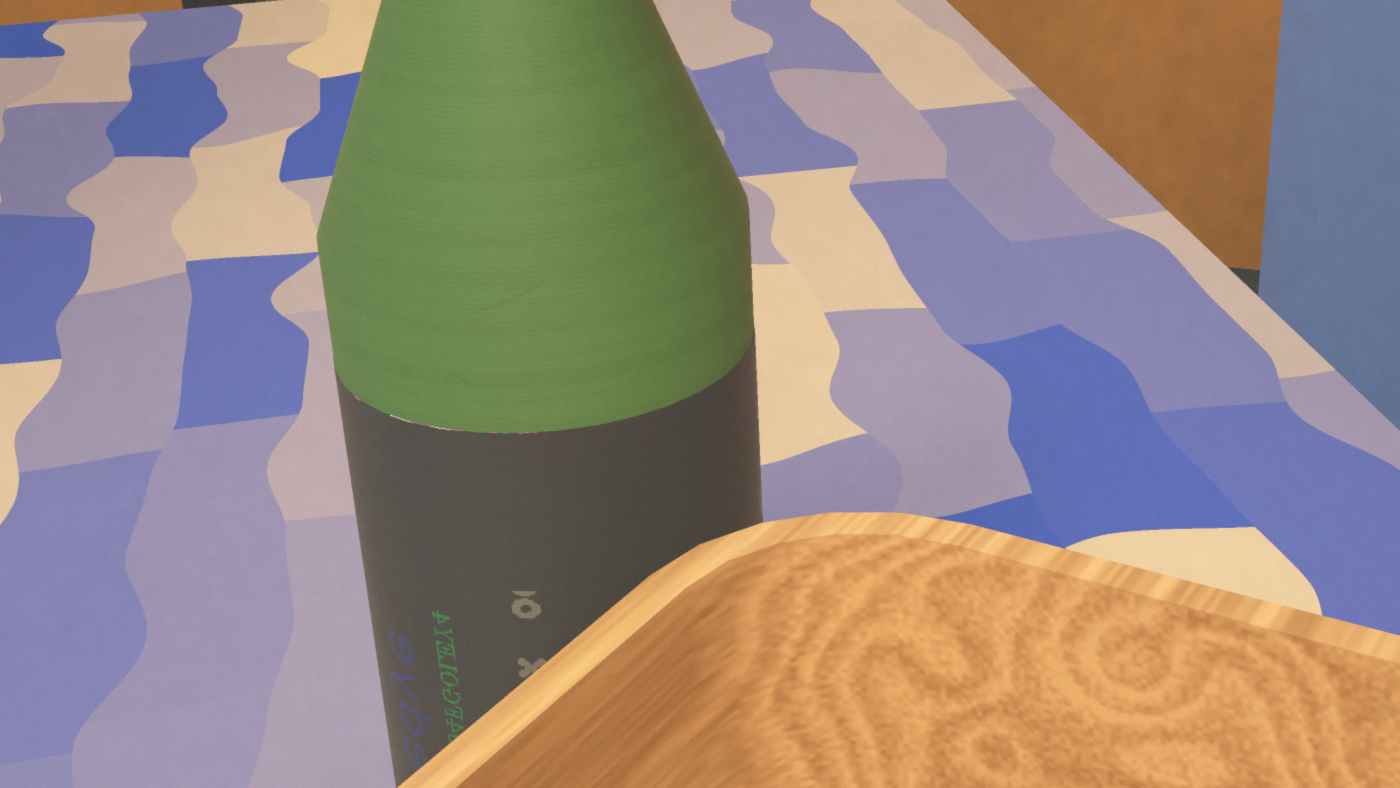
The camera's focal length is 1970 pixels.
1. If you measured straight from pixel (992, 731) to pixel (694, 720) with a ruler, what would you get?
around 3.2 centimeters
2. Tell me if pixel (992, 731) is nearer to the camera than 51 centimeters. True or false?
true
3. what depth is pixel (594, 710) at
around 18.7 centimeters
